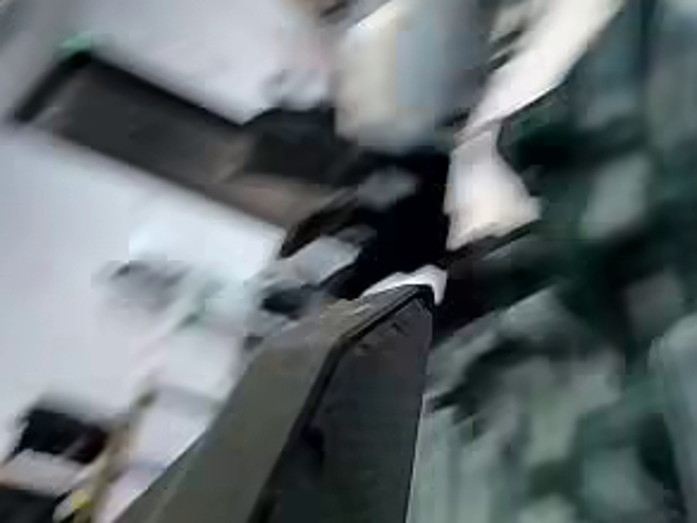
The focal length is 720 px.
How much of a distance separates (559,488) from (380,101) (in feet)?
0.55

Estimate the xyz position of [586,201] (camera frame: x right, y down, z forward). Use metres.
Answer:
(0.099, -0.026, 0.293)

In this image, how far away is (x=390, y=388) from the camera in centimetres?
8.4

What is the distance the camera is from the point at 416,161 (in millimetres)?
328

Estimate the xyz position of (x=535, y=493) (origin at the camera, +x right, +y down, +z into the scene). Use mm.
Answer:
(69, 87, 263)

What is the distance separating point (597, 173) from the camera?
0.29 metres

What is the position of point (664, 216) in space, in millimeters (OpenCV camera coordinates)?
(114, -17, 246)

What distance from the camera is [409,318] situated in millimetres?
91

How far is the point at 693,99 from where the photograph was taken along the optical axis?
261mm

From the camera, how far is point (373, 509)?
7.8 cm

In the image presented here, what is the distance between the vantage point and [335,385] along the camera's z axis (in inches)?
2.79

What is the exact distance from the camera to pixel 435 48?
29.2 centimetres

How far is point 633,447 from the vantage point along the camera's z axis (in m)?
0.22
